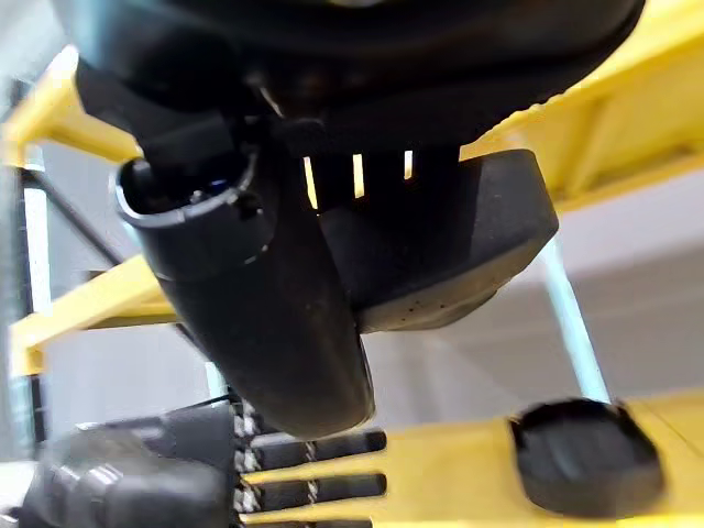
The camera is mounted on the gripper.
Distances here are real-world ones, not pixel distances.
(1) Please give distance of the spot at pixel 631,79 from the spot at pixel 580,20.
Solution: 113 mm.
(2) How far is the spot at pixel 353,378 from where the picture was taken?
Solution: 92 mm.
(3) From this vantage point, how far off is the spot at pixel 635,90?
Solution: 130 mm.
(4) Find the distance between the spot at pixel 281,350 and the camera.
Solution: 74 mm.
(5) what is the distance from camera to the spot at pixel 176,502 minus the distance to the spot at pixel 631,79
Solution: 24 mm.
